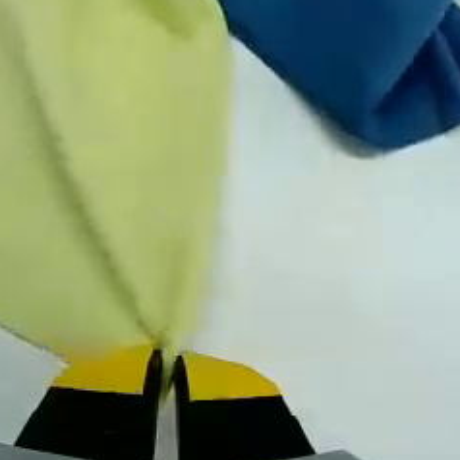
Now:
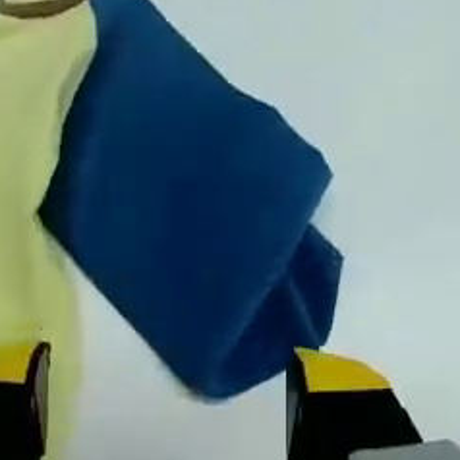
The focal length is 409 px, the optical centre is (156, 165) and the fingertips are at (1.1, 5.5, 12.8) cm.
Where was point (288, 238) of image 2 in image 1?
[435, 7]
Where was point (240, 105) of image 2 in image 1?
out of view
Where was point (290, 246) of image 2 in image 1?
[438, 13]
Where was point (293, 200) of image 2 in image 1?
out of view
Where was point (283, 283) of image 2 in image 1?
[433, 43]
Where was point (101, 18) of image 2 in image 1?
out of view
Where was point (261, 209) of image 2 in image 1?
out of view
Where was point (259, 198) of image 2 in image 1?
out of view
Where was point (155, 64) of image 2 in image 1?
out of view
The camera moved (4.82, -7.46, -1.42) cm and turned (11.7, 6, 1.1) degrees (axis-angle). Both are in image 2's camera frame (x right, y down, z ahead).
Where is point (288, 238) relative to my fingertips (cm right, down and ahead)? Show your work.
Same point in image 1: (435, 7)
Lens distortion: too large to triangulate
Depth ~ 17.1 cm
Right of the camera ~ 5.8 cm
Down from the camera ~ 3.2 cm
Offset = (right, down, depth) - fingertips = (5.8, 3.2, 17.1) - (1.1, 5.5, 12.8) = (4.7, -2.3, 4.3) cm
Would closing now pinch that exact spot? no
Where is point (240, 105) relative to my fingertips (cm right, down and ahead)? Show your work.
Same point in image 1: out of view, so can't triangulate
Depth ~ 22.4 cm
Right of the camera ~ 4.7 cm
Down from the camera ~ -3.4 cm
Offset = (right, down, depth) - fingertips = (4.7, -3.4, 22.4) - (1.1, 5.5, 12.8) = (3.6, -8.9, 9.6) cm
Would closing now pinch that exact spot? no
